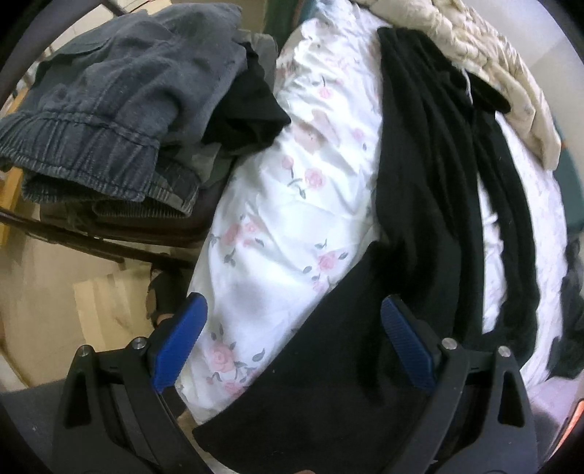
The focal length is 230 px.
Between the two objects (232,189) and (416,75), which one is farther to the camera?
(416,75)

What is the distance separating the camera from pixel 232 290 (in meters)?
0.173

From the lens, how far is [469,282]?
224 mm

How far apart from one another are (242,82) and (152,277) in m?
0.396

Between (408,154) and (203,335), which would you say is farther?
(408,154)

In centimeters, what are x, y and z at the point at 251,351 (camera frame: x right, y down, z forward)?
(-3.3, 9.2, 15.8)

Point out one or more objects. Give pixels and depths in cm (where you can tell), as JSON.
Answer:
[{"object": "white floral bedsheet", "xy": [292, 204], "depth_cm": 19.4}, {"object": "beige quilt", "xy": [492, 65]}]

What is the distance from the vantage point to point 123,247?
297mm

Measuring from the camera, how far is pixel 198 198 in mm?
228

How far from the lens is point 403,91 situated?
10.85 inches

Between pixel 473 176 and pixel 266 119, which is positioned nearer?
pixel 266 119

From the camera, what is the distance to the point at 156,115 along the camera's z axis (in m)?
0.099

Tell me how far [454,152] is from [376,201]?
199mm

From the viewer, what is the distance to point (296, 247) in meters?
0.192

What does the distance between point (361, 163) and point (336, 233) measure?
0.088 meters

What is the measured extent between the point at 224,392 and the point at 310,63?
380mm

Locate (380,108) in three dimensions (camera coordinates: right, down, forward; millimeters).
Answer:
(128, -185, 275)

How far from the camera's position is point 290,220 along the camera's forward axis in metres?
0.192
